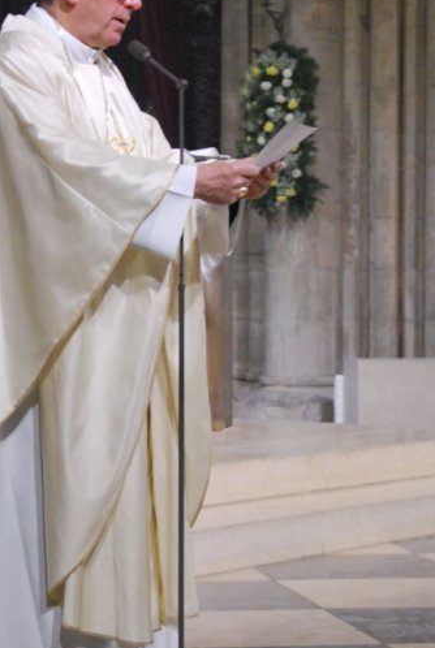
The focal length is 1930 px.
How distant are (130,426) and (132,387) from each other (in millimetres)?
77

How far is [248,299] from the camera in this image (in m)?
12.0

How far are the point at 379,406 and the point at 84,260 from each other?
6.57 m

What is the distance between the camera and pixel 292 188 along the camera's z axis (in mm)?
11193

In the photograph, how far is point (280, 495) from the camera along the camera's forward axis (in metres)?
6.74

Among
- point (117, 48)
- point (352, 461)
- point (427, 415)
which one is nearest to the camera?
point (352, 461)

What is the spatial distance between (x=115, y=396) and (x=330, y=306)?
314 inches

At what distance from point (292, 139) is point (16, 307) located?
687mm

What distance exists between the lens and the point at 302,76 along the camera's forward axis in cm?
1129

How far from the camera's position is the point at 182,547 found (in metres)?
3.68

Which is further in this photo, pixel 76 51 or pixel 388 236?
pixel 388 236

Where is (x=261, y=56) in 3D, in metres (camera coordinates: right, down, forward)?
(0.26, -1.58, 11.35)

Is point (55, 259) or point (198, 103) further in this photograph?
point (198, 103)

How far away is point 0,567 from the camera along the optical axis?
3.77 m

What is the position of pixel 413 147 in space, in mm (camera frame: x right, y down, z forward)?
(1197, -1078, 11830)

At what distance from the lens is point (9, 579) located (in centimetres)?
377

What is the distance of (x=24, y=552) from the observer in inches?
149

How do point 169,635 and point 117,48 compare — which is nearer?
point 169,635

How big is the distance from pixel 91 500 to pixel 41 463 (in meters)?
0.15

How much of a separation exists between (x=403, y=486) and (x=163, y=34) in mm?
5821

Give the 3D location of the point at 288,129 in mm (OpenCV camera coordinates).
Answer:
(128, -349, 3465)

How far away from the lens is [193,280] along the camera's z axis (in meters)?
4.00

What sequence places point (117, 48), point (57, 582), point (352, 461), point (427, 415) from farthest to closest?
1. point (117, 48)
2. point (427, 415)
3. point (352, 461)
4. point (57, 582)
